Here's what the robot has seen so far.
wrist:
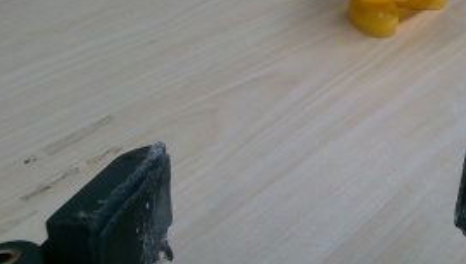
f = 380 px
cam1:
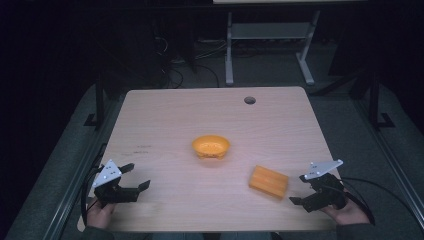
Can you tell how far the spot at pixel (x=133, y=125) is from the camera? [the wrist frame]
23.5 cm.
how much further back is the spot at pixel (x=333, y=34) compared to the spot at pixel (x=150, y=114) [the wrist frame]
3.8 cm.
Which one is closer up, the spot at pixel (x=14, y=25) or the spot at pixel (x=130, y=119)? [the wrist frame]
The closer one is the spot at pixel (x=130, y=119).
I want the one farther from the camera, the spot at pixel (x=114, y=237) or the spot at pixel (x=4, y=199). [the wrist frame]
It's the spot at pixel (x=4, y=199).
